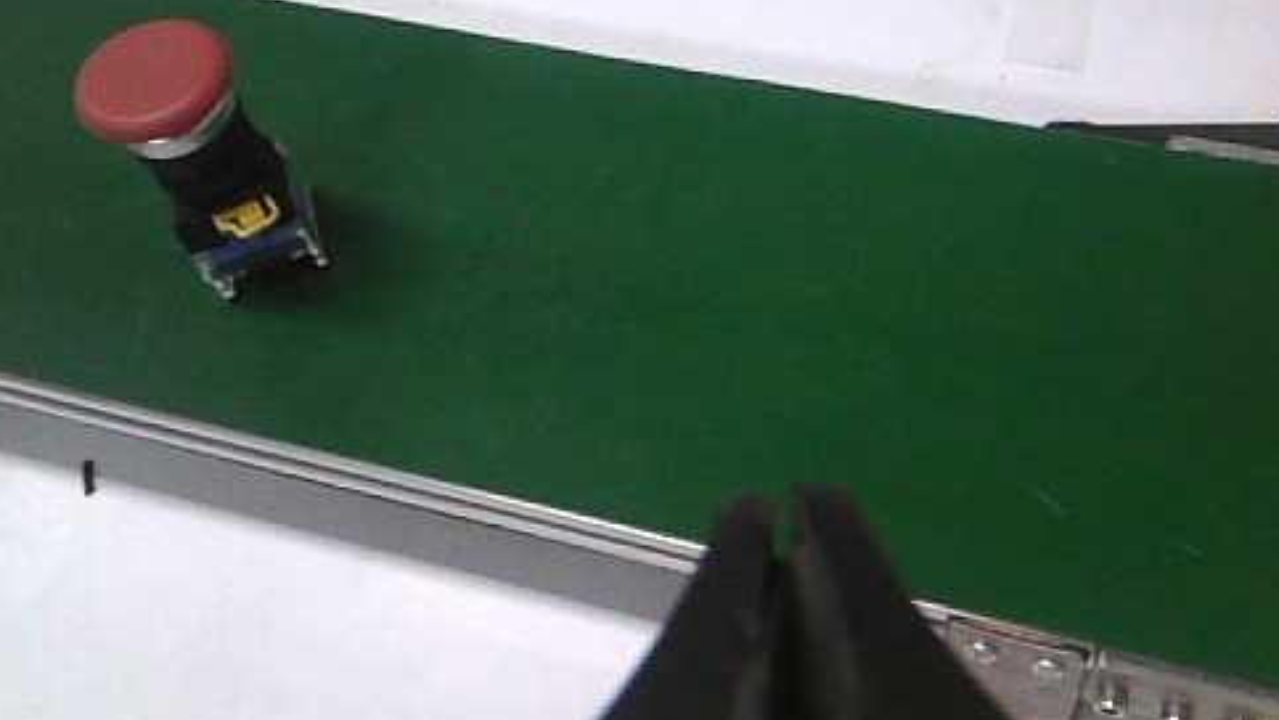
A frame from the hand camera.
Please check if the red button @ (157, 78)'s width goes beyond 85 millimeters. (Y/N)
N
